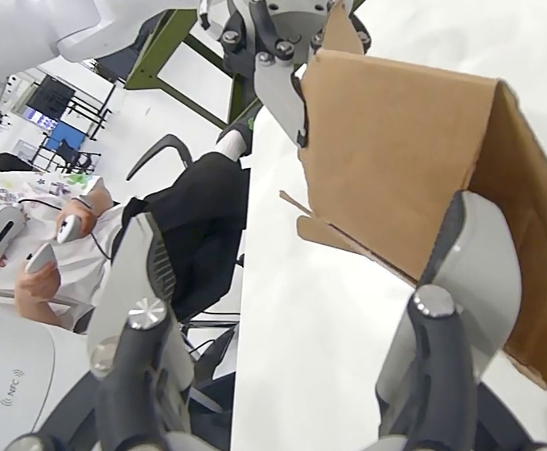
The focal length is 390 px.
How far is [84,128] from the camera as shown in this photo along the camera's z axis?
528.3 cm

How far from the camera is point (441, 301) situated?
0.079 metres

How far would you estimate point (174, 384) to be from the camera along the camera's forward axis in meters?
0.081

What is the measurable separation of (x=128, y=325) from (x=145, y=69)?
1.091 meters

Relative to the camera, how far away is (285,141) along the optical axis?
0.594 meters

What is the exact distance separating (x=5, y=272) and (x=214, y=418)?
0.572m

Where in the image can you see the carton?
(395, 141)

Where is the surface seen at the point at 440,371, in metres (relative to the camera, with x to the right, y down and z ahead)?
(0.031, 0.027, 0.070)

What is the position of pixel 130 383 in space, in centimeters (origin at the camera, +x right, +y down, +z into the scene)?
(-2.6, 2.9, 7.3)

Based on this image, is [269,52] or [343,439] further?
[343,439]

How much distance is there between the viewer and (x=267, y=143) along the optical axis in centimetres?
63.9

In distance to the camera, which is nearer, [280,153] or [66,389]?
[66,389]

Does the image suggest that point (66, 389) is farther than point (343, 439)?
Yes

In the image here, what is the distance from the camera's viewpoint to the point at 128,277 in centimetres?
10.1

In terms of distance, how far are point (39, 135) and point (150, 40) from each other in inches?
201.96

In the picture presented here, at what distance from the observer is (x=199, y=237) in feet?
2.491

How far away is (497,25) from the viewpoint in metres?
0.334

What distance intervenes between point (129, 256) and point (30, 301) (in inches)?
37.12
